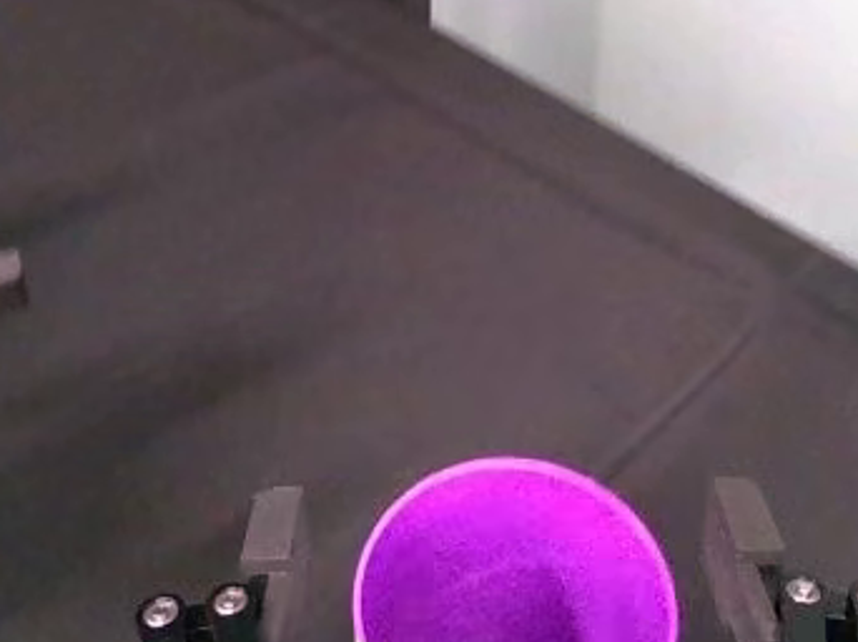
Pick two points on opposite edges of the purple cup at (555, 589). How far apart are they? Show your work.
Actual size ≈ 6.4 cm
Edges: (356, 598), (674, 585)
Apparent size = √((674 − 356)² + (598 − 585)²) = 318 px
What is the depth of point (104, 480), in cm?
32.0
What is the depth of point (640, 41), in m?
0.796
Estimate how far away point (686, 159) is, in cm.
81.7
